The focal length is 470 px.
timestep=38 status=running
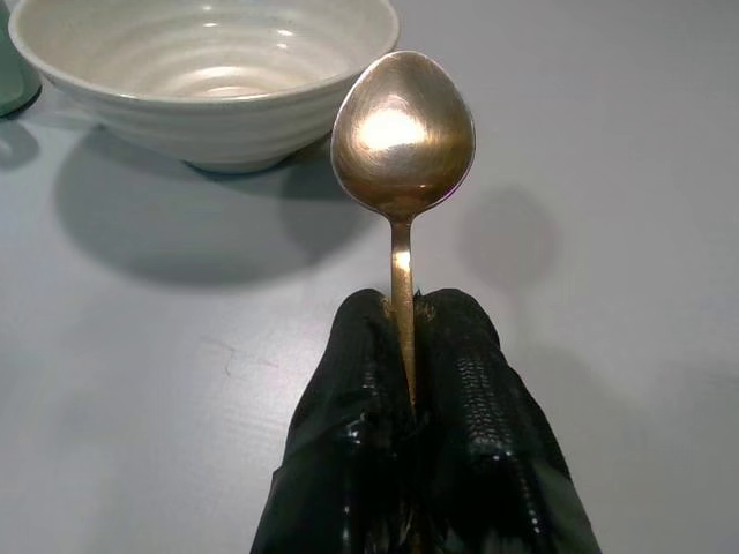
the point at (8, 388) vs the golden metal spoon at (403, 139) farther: point at (8, 388)
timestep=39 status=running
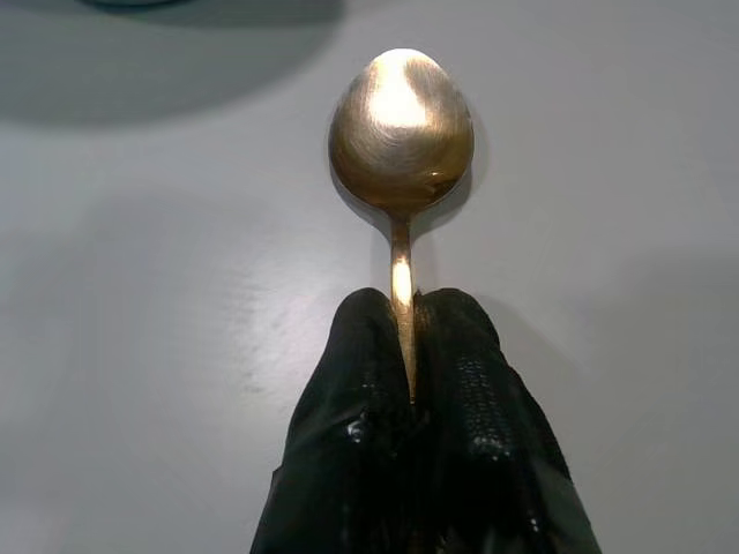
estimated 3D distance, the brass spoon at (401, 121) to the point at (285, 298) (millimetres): 52
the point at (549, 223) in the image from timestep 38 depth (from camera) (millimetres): 224
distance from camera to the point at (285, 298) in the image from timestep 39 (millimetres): 112
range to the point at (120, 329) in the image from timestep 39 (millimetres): 109
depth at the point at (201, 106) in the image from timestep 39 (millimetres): 131
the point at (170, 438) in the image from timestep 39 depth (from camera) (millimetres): 101
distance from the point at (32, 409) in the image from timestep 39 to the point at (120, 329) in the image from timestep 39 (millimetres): 24
